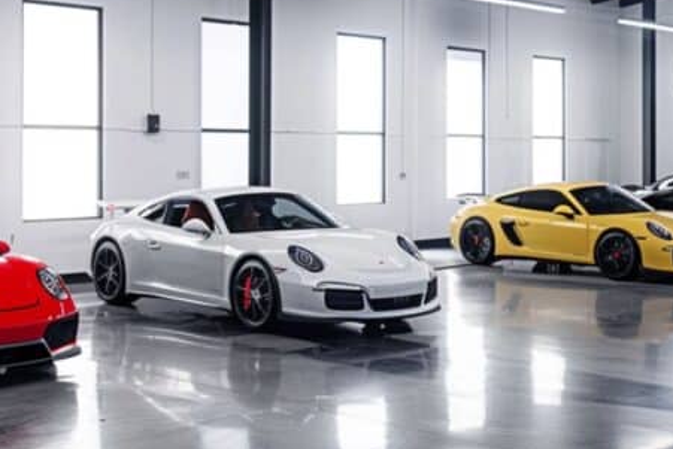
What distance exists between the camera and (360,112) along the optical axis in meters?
17.8

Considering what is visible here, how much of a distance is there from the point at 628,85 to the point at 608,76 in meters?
0.70

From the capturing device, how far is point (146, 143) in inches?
563

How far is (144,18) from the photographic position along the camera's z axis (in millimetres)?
14235

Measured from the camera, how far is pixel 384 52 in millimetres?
18073

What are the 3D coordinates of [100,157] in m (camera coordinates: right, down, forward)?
(-2.99, -0.85, 13.78)

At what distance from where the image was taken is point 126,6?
1400cm

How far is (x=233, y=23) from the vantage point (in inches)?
612

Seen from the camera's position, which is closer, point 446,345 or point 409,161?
point 446,345

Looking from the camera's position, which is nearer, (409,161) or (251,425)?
(251,425)

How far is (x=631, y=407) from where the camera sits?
21.5ft

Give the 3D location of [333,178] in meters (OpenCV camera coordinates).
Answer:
(-0.05, -0.72, 17.14)

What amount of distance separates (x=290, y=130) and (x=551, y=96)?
781 centimetres

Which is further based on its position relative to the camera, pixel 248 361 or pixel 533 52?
pixel 533 52

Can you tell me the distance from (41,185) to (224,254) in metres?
4.75

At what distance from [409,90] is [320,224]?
8.99 metres

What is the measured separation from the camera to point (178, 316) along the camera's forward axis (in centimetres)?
1020

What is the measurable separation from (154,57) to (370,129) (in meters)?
4.66

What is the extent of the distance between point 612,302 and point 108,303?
508cm

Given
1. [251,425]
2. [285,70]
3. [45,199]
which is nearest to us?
[251,425]

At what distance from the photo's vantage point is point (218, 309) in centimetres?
1002

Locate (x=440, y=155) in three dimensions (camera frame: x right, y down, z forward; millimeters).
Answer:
(1807, -1197, 19298)

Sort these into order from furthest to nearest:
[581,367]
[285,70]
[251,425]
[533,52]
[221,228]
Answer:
[533,52]
[285,70]
[221,228]
[581,367]
[251,425]
